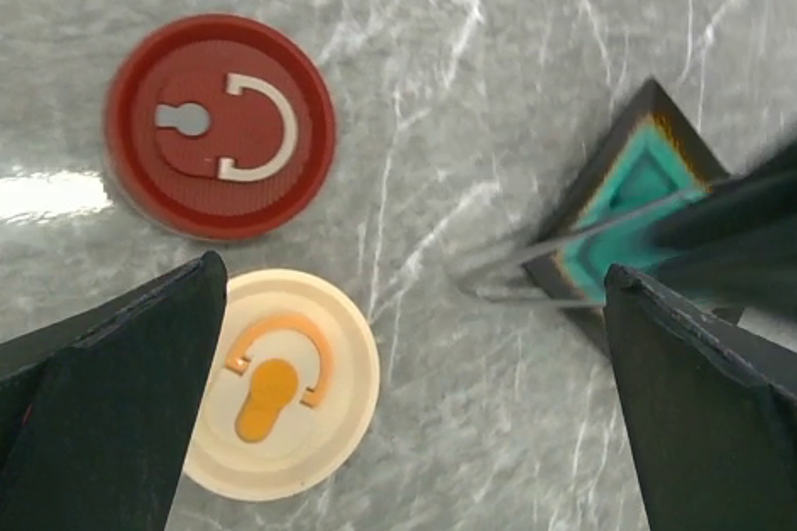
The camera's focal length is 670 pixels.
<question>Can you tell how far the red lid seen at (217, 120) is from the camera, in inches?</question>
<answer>13.2 in</answer>
